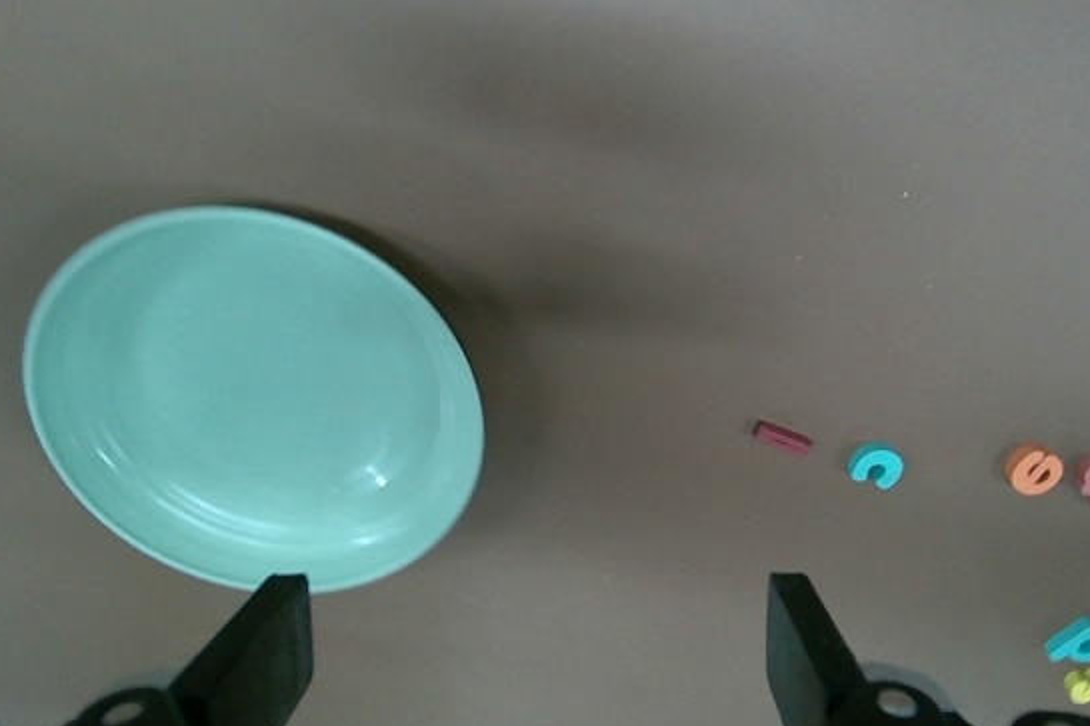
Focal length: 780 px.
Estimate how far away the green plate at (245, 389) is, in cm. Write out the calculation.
Actual size ≈ 19.8 cm
Edge pixels: (41, 294), (465, 506)
Apparent size = sqrt((465 - 41)^2 + (506 - 294)^2) = 474 px
Distance = focal length * actual size / apparent size = 780 * 19.8 / 474 = 32.6 cm
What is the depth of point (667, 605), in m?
0.421
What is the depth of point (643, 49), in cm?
30.5
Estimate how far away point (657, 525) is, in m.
0.399
